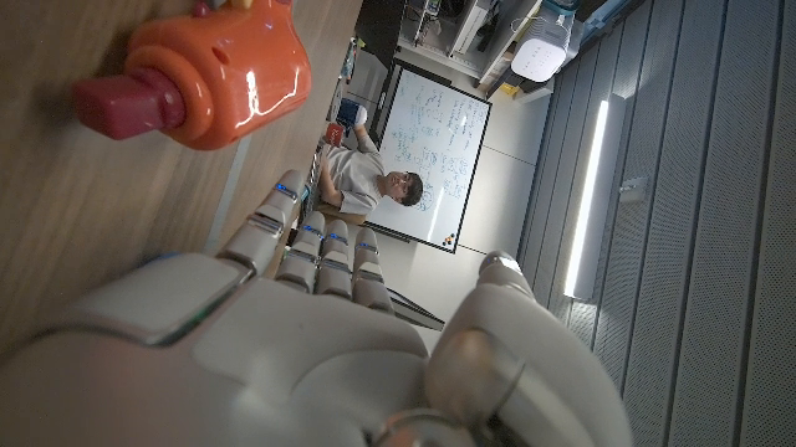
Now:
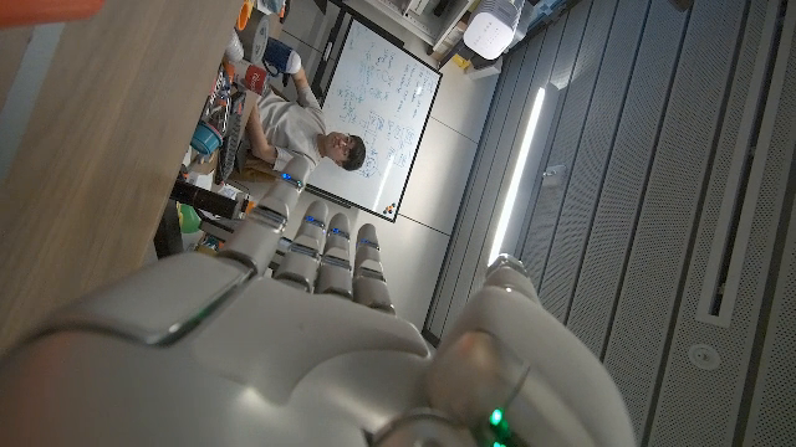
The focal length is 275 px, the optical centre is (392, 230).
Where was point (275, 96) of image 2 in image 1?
[341, 146]
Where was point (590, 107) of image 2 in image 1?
[668, 111]
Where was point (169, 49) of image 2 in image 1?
[301, 120]
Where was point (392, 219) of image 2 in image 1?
[452, 250]
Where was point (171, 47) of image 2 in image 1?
[302, 119]
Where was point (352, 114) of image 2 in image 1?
[407, 153]
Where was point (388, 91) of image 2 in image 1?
[439, 127]
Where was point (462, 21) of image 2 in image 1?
[508, 52]
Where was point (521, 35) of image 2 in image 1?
[573, 53]
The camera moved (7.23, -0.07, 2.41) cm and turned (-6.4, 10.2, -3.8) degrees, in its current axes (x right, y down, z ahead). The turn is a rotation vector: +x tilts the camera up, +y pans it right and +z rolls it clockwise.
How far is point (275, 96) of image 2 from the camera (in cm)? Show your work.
In image 1: (341, 146)
Lens distortion: small, but non-square pixels can throw off triangulation
Depth ≈ 153.1 cm
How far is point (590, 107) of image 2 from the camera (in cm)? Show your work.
In image 1: (668, 111)
Lens distortion: small, but non-square pixels can throw off triangulation
Depth ≈ 158.5 cm
